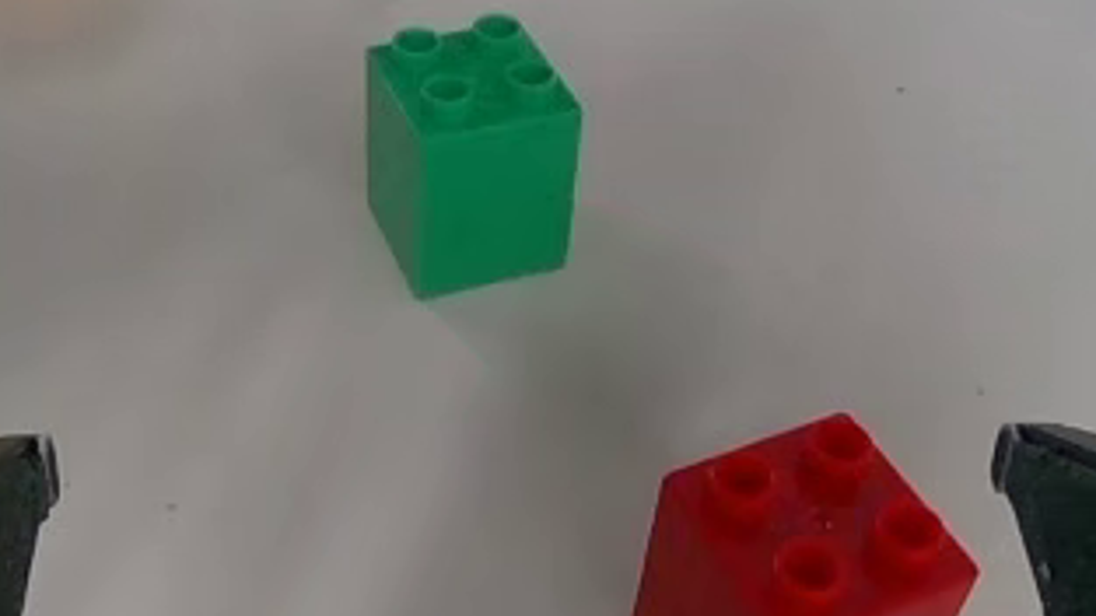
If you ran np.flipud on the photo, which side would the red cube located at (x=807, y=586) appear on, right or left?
right
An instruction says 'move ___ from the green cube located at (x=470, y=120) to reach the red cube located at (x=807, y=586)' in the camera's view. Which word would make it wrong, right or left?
left
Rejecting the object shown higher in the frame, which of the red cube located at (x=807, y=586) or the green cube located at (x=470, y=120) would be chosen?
the red cube
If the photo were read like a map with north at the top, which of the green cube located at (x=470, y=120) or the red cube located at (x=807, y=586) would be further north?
the green cube
